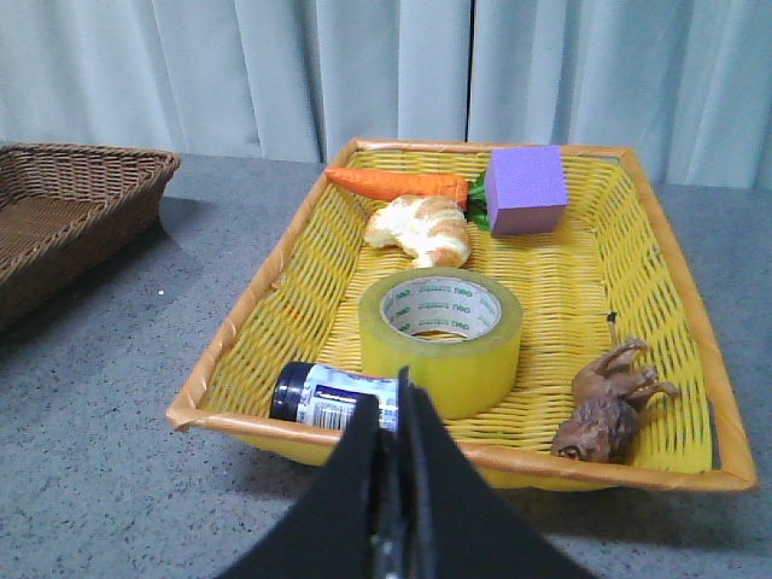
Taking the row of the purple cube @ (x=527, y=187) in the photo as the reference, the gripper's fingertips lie below it.
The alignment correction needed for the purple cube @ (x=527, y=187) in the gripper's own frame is 12 cm right and 4 cm down.
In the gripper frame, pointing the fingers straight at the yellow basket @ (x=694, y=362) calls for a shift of 17 cm right and 10 cm down.
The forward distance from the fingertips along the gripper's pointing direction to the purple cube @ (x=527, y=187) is 41 cm.
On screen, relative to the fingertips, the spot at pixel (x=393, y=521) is lower.
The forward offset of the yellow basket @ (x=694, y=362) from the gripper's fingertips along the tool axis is 21 cm.
